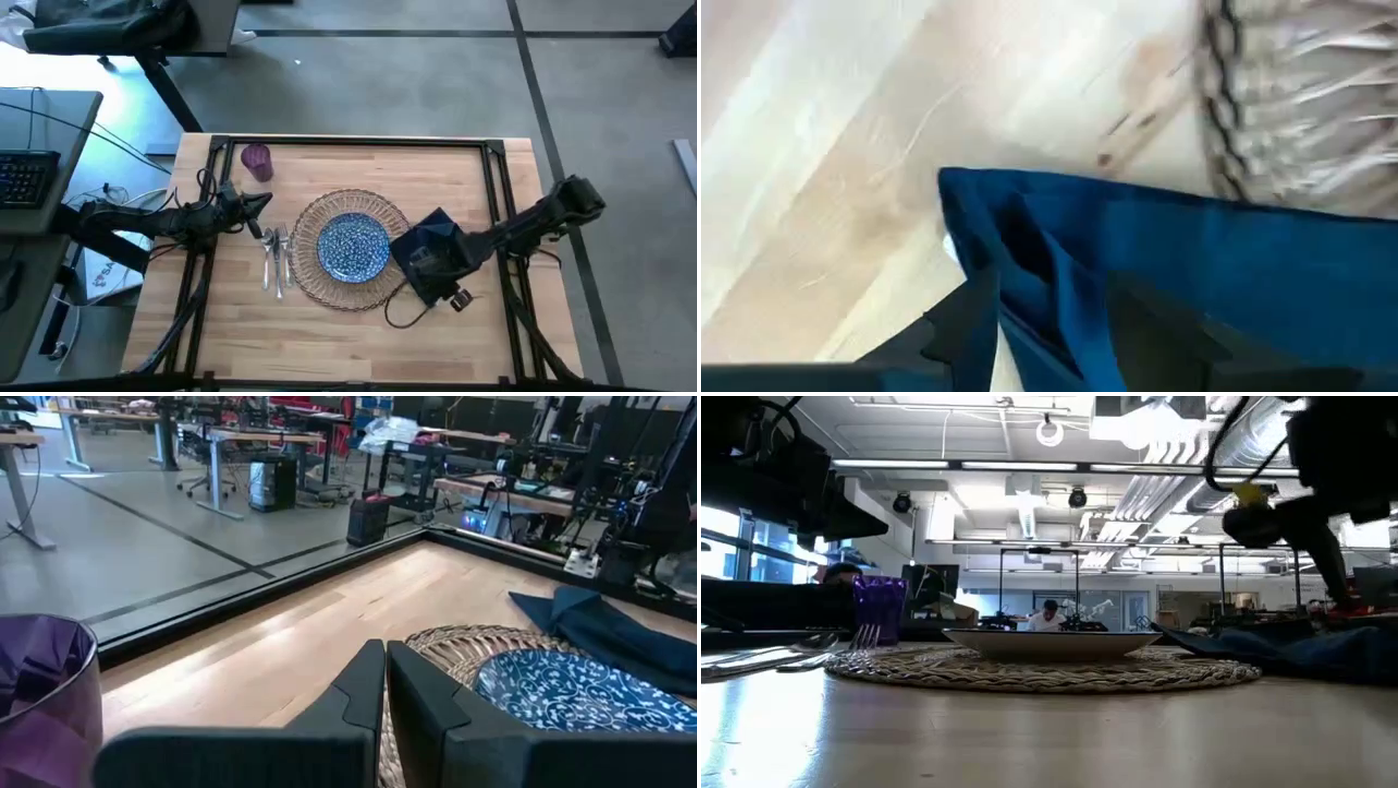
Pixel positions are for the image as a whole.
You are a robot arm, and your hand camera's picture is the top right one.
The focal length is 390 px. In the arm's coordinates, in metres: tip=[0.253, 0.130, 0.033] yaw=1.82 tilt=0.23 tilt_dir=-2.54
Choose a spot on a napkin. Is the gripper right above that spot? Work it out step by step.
Napkin: pixel (1214, 265)
Spot straight below the gripper: (1054, 251)
Offset right in the picture ~ 0.062 m
Offset up in the picture ~ -0.007 m
Picture right, in the arm's axes = (cos(yaw), sin(yaw)) = (cos(1.82), sin(1.82)) = (-0.247, 0.969)
Picture up, in the arm's axes = (-sin(yaw), cos(yaw)) = (-0.969, -0.247)
Move = offset right * picture right + offset up * picture up = 0.062 * (-0.247, 0.969) + (-0.007) * (-0.969, -0.247) = (-0.009, 0.062) m
Target = tip + move = (0.253, 0.130) + (-0.009, 0.062) = (0.244, 0.192) m
Length of the move = sqrt((-0.009)**2 + 0.062**2) = 0.063 m
Lined up (within 0.02 m)? 0.063 >= 0.02, so no
